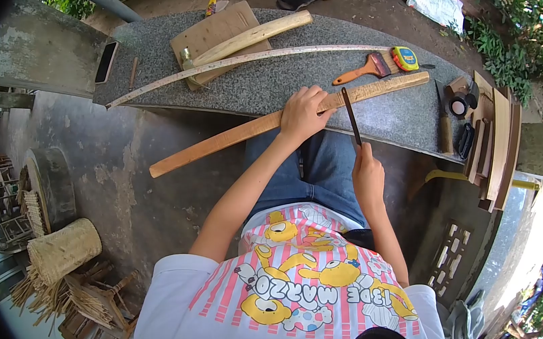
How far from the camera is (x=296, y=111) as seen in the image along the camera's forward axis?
1.284 feet

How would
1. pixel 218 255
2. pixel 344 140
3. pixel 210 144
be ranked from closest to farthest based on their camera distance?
pixel 218 255, pixel 210 144, pixel 344 140

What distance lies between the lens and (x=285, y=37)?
42.9cm

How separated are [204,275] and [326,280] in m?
0.165

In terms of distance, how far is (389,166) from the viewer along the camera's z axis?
1027 millimetres

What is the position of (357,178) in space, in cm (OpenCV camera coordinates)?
(16.2, 1.8, 36.8)

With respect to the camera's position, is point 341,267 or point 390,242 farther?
point 390,242

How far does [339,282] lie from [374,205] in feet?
0.619

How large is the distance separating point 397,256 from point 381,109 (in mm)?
341

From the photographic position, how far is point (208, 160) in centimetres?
105.8

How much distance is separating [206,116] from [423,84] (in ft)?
3.174

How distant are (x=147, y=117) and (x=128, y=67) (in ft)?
2.299

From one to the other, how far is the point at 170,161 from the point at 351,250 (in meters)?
0.428

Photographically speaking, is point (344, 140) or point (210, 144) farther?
point (344, 140)

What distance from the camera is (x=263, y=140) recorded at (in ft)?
1.774

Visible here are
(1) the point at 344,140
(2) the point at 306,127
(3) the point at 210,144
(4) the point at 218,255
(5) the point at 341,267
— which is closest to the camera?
(5) the point at 341,267

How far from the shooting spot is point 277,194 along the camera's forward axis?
50.9 cm

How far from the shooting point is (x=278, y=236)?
36.9cm

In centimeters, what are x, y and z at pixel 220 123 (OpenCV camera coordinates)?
(-26.7, -23.5, 102.9)

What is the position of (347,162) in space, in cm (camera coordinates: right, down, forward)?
(19.7, -1.7, 50.7)

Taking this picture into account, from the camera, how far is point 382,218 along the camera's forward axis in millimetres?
355

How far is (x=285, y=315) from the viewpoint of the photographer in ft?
0.593

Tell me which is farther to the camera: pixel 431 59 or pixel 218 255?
pixel 431 59
